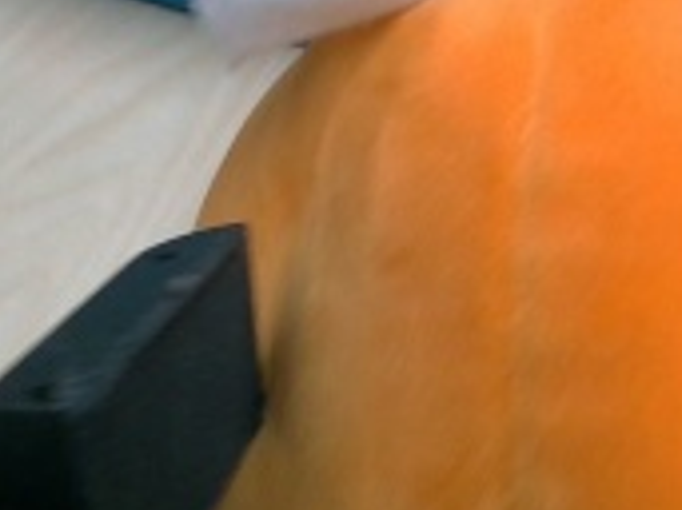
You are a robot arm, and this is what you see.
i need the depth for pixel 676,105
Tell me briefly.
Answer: Roughly 3.1 in.
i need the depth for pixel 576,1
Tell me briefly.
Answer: Roughly 3.8 in.
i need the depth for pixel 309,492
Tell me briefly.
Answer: Roughly 3.3 in.
